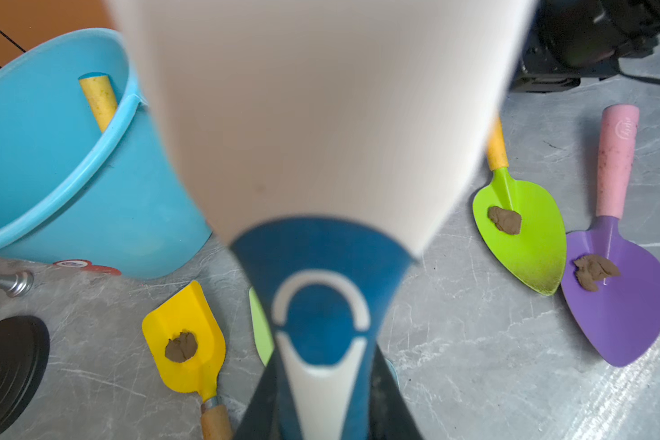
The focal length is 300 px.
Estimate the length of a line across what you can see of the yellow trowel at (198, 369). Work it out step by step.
Physical span: about 5.7 cm
Edges: (166, 385), (223, 359)
Span in pixels = sqrt((223 - 166)^2 + (385 - 359)^2) = 63 px
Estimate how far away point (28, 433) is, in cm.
30.5
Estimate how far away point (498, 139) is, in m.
0.30
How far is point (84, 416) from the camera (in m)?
0.30
